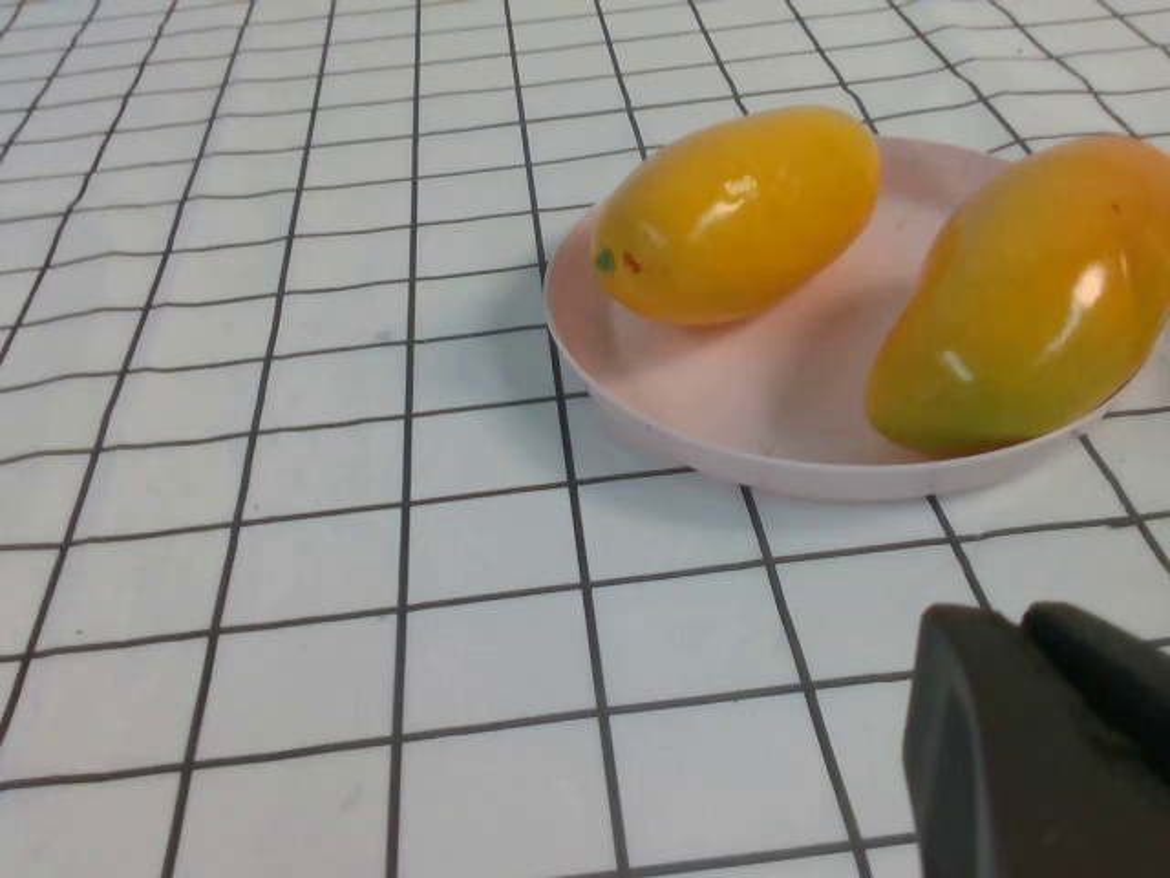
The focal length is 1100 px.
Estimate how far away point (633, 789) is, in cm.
24.3
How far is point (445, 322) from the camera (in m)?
0.386
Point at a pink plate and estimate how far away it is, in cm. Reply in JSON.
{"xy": [754, 401], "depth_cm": 33.5}
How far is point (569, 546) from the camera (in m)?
0.300
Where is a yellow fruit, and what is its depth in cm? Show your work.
Location: (757, 200)
Opposite edges: (688, 135), (789, 292)
Size in pixels = √((789 − 688)² + (292 − 135)²) = 187 px
Actual size ≈ 5.7 cm
Distance from the camera = focal length × actual size / size in pixels = 1100 × 5.7 / 187 = 33.5 cm
